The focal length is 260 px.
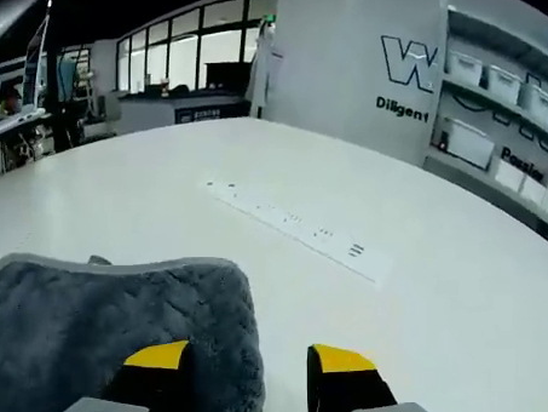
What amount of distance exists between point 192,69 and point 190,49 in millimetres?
427

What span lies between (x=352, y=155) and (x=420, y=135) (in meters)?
1.806

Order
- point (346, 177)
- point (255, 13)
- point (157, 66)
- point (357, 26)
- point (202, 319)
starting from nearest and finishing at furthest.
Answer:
point (202, 319), point (346, 177), point (357, 26), point (255, 13), point (157, 66)

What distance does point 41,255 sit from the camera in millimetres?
183

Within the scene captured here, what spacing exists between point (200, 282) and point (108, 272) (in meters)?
0.073

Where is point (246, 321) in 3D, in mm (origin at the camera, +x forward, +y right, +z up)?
(131, -14, -64)

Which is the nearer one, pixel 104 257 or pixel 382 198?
pixel 104 257

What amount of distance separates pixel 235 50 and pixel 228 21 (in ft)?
1.826

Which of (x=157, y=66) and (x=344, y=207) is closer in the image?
(x=344, y=207)

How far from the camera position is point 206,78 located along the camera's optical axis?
3433mm

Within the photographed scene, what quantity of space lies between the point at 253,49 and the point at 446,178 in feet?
9.438

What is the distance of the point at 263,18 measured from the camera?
2.832 meters

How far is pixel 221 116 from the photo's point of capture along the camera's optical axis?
7.578ft

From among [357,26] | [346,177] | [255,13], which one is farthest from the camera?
[255,13]

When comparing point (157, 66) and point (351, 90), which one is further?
point (157, 66)

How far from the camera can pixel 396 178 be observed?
0.546 m

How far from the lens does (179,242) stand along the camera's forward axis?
242 millimetres

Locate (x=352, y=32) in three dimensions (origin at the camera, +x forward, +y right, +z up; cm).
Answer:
(195.6, 79.8, 166.7)

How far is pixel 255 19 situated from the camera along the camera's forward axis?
9.491 ft

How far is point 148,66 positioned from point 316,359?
6076mm

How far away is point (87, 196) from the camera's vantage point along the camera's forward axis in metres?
0.302

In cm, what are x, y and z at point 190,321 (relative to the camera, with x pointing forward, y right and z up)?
(12.9, -4.6, -6.6)

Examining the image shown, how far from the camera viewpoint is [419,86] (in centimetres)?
184.5
